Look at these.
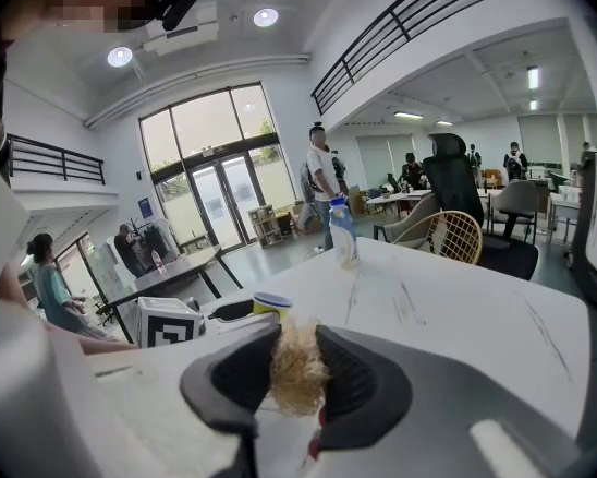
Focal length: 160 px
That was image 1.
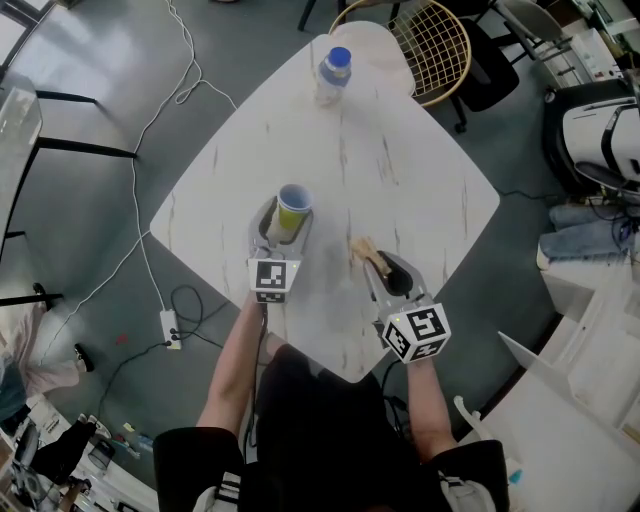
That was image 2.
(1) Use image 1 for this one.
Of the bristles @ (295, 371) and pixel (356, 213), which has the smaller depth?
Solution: The bristles @ (295, 371) is nearer.
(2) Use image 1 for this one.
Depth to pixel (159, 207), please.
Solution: 3.39 m or so.
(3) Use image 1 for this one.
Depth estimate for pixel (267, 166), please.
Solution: The depth is 4.08 m.
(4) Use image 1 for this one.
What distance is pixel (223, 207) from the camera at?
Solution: Roughly 3.98 m from the viewpoint.
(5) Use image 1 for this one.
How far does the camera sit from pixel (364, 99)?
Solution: 2.48 m.
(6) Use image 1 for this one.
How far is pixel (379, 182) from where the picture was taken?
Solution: About 4.73 m.
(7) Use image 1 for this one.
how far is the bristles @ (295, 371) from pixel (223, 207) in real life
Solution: I get 4.44 m.
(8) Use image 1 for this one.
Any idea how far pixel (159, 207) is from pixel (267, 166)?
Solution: 2.96 m
